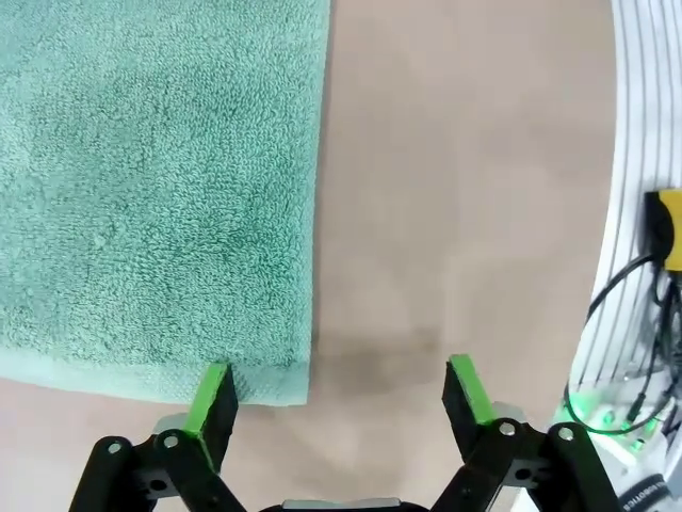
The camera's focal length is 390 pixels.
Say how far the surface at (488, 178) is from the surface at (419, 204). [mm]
Around 30 millimetres.

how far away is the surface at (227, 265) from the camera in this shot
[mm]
Approximately 135 millimetres.

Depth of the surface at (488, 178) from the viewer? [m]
About 0.140 metres.

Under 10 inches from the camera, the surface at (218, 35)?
yes

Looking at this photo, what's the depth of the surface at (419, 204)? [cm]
It's roughly 13.9 centimetres from the lens.

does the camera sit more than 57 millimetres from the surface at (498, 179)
yes

